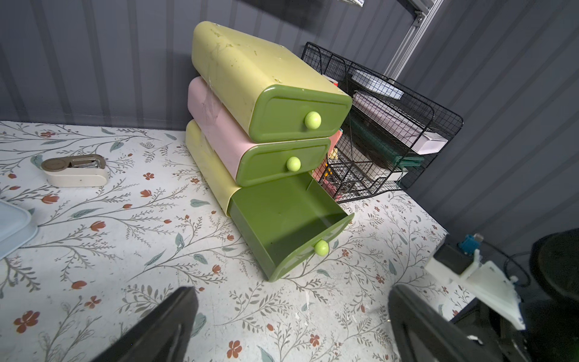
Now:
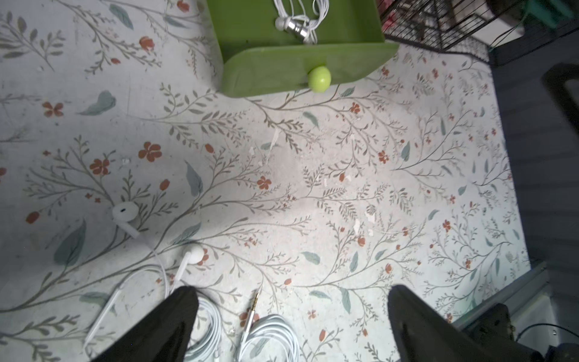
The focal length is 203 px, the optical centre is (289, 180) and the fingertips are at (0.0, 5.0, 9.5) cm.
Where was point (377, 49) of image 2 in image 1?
[345, 220]
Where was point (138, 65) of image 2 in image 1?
[214, 285]
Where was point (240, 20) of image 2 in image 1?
[263, 231]
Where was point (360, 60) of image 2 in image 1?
[337, 228]
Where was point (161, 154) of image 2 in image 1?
[241, 348]
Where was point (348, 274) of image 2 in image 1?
out of view
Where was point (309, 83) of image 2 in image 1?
[315, 251]
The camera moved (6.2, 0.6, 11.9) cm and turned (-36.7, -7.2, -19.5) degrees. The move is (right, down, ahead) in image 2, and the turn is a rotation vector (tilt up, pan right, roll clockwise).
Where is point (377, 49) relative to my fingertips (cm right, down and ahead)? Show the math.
In image 1: (345, 220)
Lens distortion: small, but non-square pixels can throw off triangulation
Depth by eye ≈ 20.6 cm
Right of the camera ≈ 9.0 cm
Down from the camera ≈ -12.5 cm
Offset = (right, down, depth) - fingertips = (9.0, -12.5, 20.6) - (0.0, 5.0, 9.5) = (9.0, -17.5, 11.1) cm
Between the fingers? no
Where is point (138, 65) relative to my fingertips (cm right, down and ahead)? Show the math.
In image 1: (214, 285)
Lens distortion: small
With the camera's turn undone = (214, 285) rotated by (36.7, 7.2, 19.5) degrees = (240, 124)
Disparity in x = 240 - 138 = 102 px
Pixels from centre = 240 - 289 = -49 px
Depth = (focal length * move right - pixels from centre * move ahead) / disparity = (203 * 6.2 - (-49) * 11.9) / 102 = (1258.6 - (-583.1)) / 102 = 1841.7 / 102 = 18.1 cm
Right of the camera ≈ -13.5 cm
Down from the camera ≈ -9.6 cm
Offset = (right, down, depth) - fingertips = (-13.5, -9.6, 18.1) - (0.0, 5.0, 9.5) = (-13.5, -14.6, 8.6) cm
Between the fingers? no
